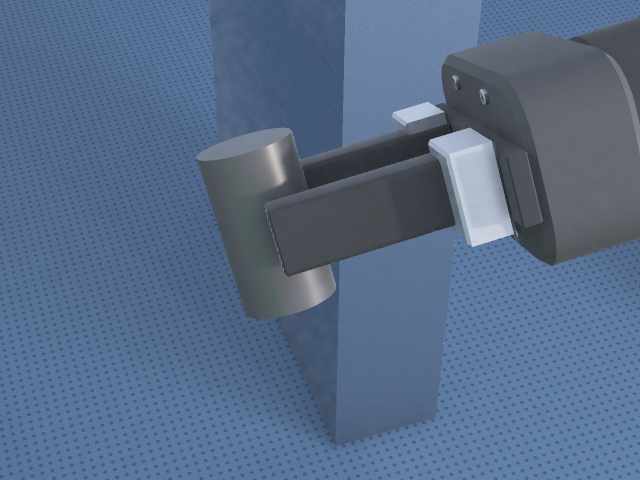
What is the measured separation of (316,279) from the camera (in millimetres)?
367

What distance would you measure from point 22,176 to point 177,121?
1.111ft

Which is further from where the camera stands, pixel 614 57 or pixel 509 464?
pixel 509 464

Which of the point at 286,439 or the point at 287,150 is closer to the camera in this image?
the point at 287,150

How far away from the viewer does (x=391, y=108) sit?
4.821 ft

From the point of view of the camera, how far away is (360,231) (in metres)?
0.348

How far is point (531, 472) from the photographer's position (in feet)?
6.111

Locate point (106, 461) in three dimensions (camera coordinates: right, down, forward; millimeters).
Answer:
(-331, 343, 1874)

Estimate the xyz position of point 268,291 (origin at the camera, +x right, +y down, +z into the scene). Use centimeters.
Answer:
(-1.6, 1.6, 36.4)

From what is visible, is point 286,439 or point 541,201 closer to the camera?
point 541,201

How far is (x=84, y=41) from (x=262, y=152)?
2451 millimetres

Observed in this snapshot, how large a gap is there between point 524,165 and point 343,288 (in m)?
1.328

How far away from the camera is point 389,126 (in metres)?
1.488

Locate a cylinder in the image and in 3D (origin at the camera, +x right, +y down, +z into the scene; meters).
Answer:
[246, 225], at (-0.022, -0.004, 0.359)

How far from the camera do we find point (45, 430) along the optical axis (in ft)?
6.289

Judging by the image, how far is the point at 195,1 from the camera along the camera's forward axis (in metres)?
2.837

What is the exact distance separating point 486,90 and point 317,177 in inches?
2.54

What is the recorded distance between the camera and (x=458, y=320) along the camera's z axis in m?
2.095
